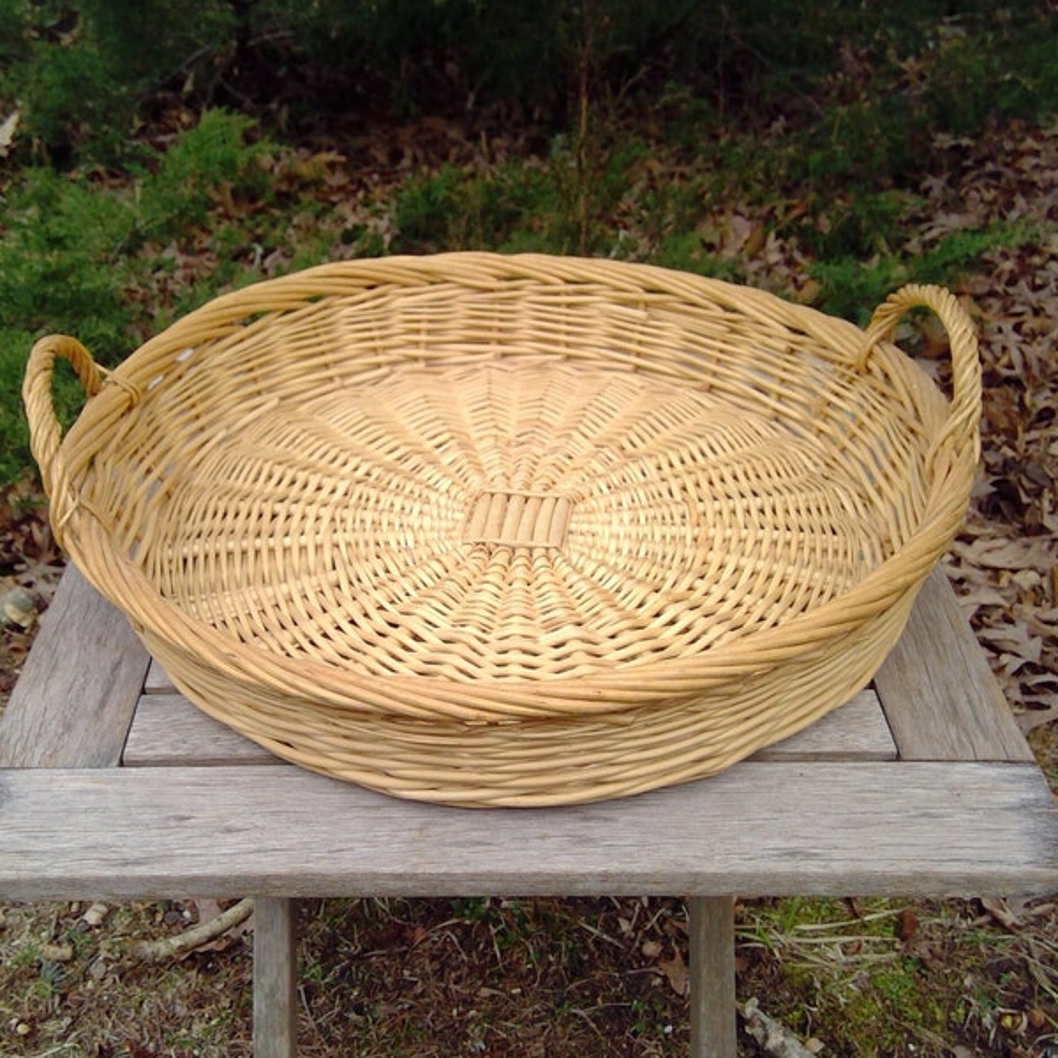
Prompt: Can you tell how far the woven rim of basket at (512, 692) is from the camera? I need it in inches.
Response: about 29.5 inches

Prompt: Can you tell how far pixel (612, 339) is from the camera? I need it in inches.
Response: about 43.3 inches

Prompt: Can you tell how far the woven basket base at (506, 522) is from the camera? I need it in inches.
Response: about 38.0 inches

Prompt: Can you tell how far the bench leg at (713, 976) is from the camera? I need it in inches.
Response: about 37.1 inches

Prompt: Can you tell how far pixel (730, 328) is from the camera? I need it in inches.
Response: about 42.3 inches

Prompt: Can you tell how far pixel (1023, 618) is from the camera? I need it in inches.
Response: about 49.7 inches

